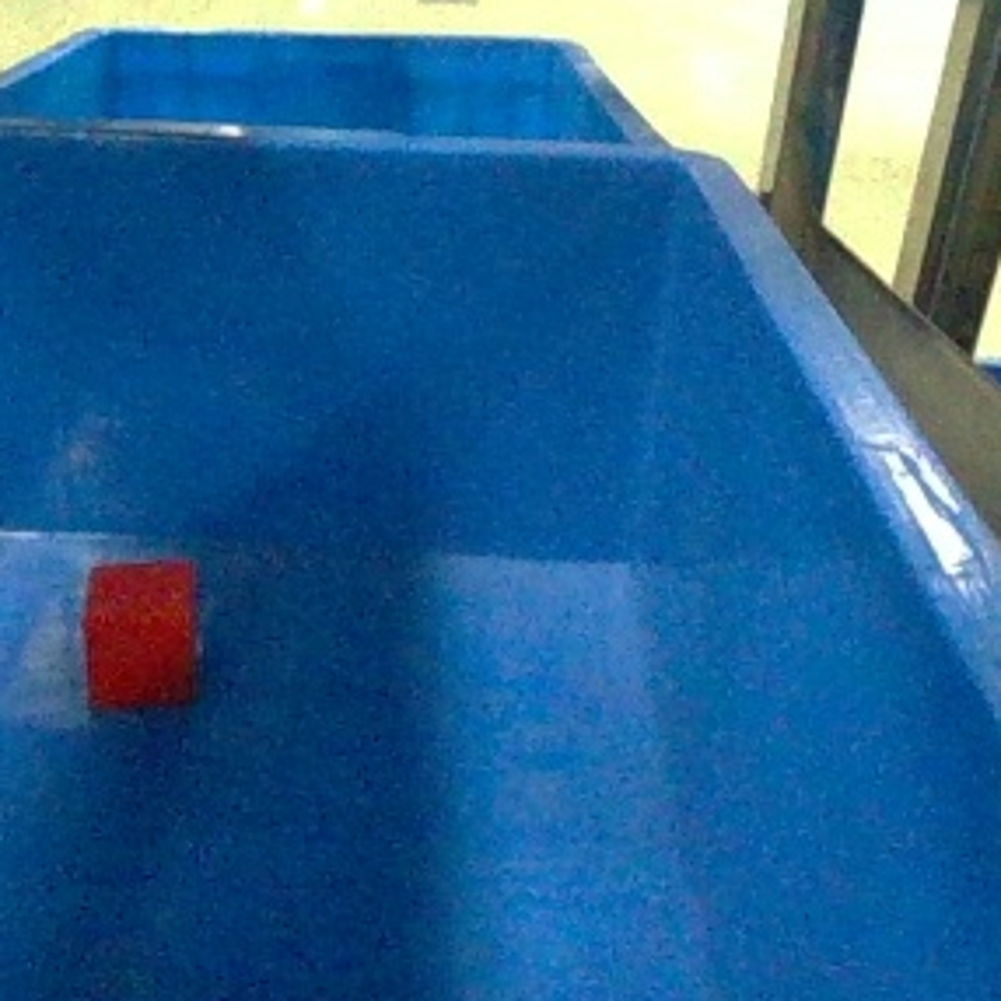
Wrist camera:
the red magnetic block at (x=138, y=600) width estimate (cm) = 3.5
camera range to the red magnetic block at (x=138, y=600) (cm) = 46.5
